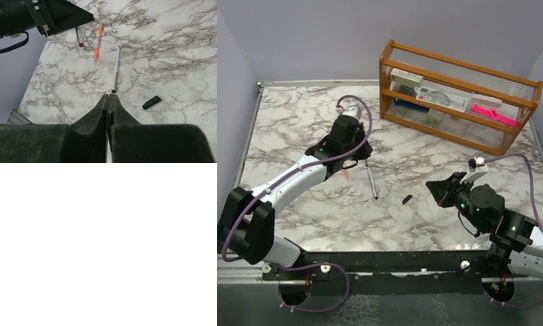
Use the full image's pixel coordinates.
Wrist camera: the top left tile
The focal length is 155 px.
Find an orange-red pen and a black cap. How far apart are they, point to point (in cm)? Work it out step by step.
Orange-red pen: at (98, 41), depth: about 48.2 cm
Black cap: at (151, 102), depth: about 31.3 cm
Offset across the image: about 20.8 cm
Depth offset = 48.2 - 31.3 = 16.9 cm
Total distance = sqrt(offset across the image^2 + depth offset^2) = sqrt(20.8^2 + 16.9^2) = 26.8 cm
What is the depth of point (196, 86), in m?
0.282
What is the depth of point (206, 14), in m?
0.315
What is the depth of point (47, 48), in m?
0.693
